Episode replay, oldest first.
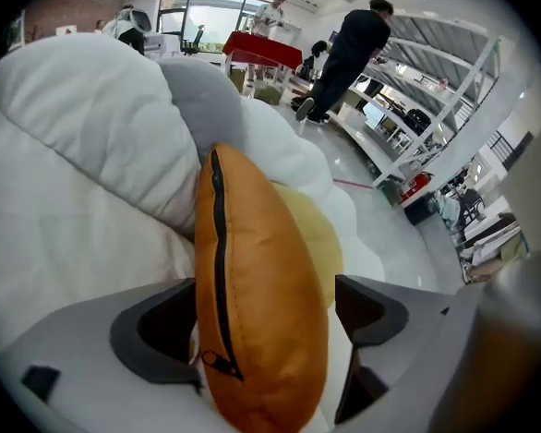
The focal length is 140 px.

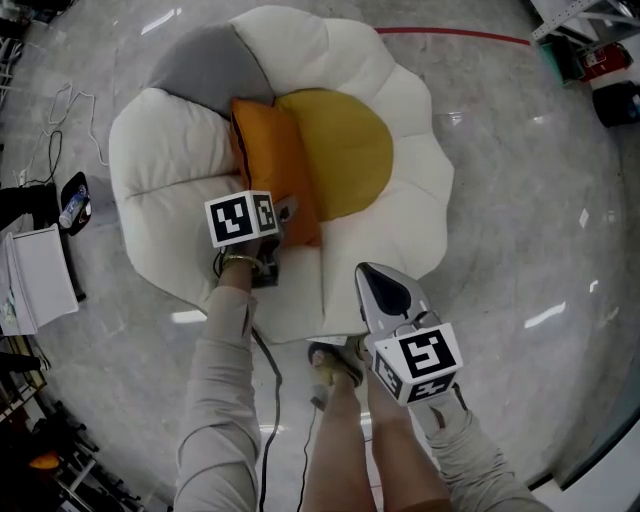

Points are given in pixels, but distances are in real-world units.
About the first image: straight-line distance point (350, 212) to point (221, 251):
50.9cm
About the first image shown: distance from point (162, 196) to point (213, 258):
9.9cm
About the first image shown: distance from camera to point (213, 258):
11.5cm
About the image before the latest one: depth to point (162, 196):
13.8cm
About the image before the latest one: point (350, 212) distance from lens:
48.7cm
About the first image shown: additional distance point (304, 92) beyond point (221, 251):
236.4cm
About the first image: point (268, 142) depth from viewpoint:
37.5cm
